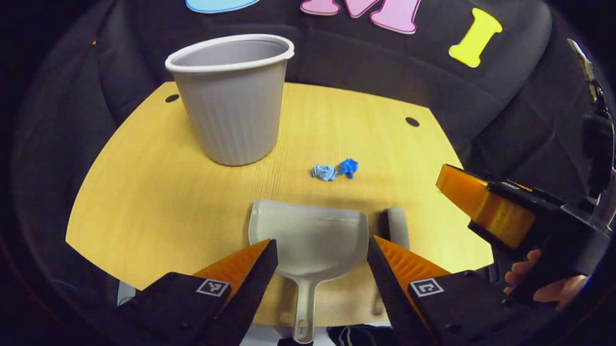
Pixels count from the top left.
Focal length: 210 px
Query: Is the surface at (289, 294) or the surface at (383, 249) the nearer one?
Result: the surface at (383, 249)
Query: ok so the surface at (380, 255) and the surface at (271, 115), which one is further away from the camera in this shot
Result: the surface at (271, 115)
Query: What's the depth to the surface at (394, 259)?
Result: about 106 millimeters
Query: Okay, the surface at (275, 77) versus the surface at (259, 114): which one's closer to the camera?
Result: the surface at (275, 77)
